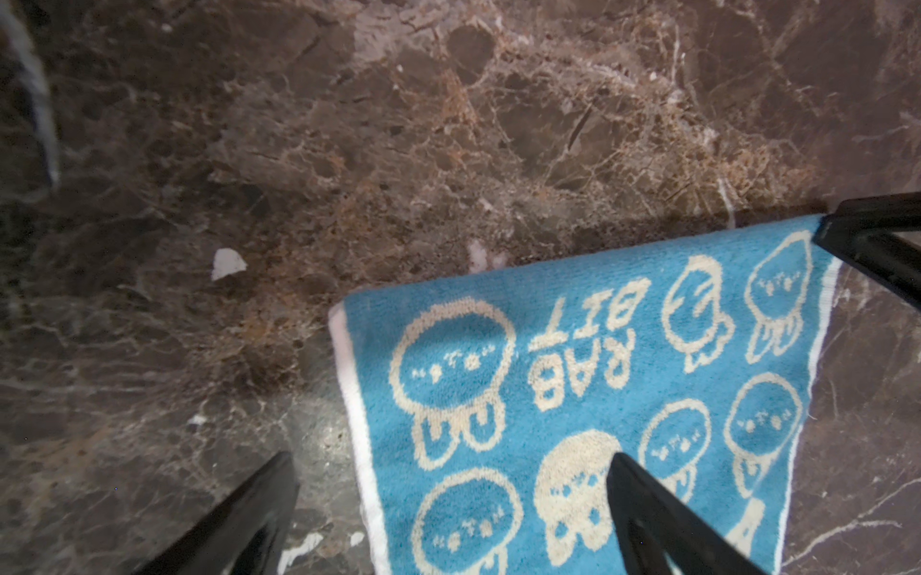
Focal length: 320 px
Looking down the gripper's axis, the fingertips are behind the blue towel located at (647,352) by 0.06 metres.
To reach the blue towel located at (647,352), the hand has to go right.
